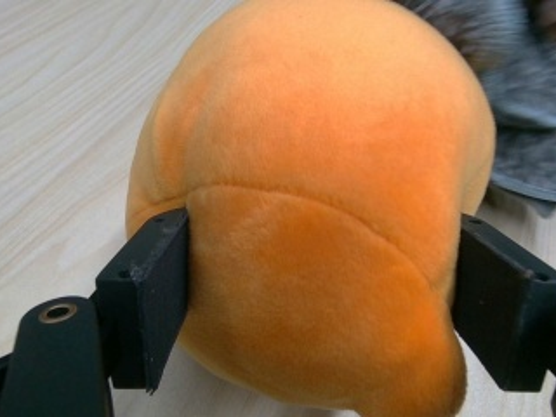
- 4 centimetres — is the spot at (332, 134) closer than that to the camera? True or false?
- False
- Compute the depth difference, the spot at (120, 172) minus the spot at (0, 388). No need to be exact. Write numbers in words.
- Fourteen centimetres
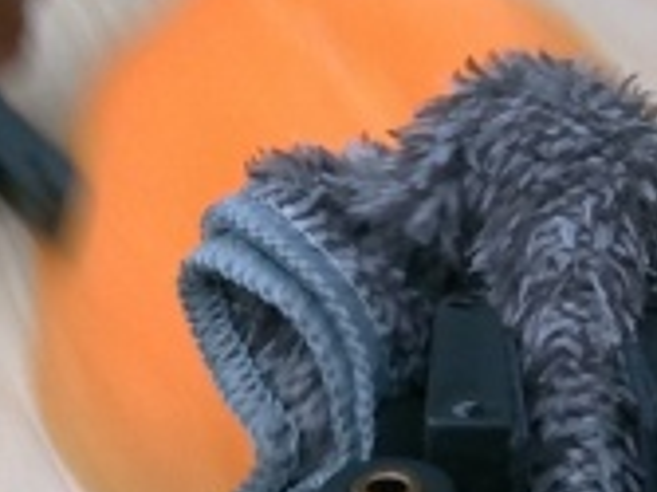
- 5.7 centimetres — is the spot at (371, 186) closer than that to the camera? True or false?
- False
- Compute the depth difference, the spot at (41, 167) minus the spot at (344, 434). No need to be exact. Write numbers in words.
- Six centimetres
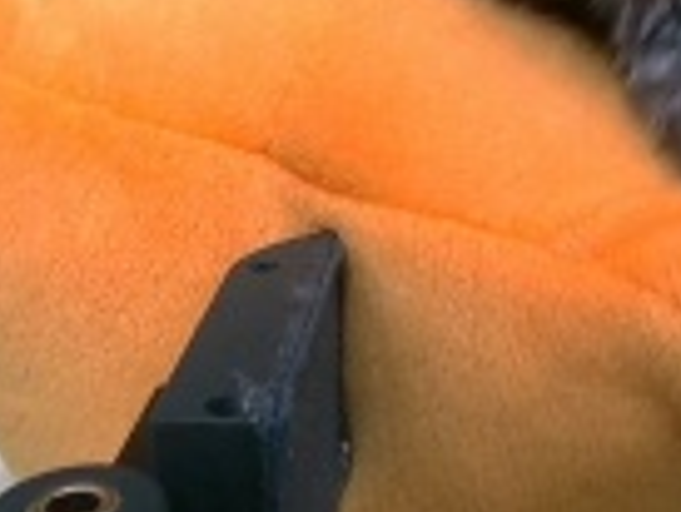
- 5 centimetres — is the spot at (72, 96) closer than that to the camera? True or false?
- False
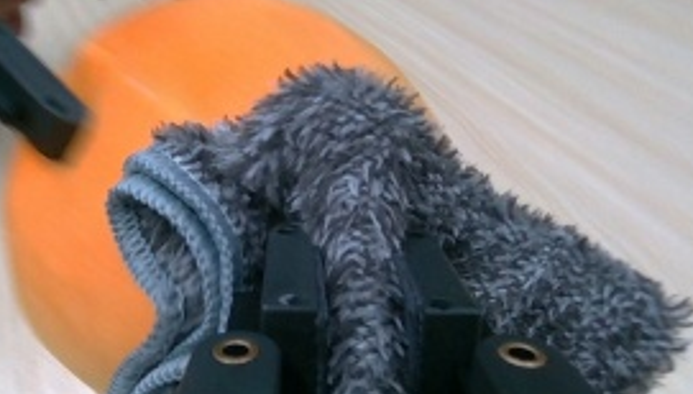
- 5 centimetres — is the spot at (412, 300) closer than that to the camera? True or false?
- False
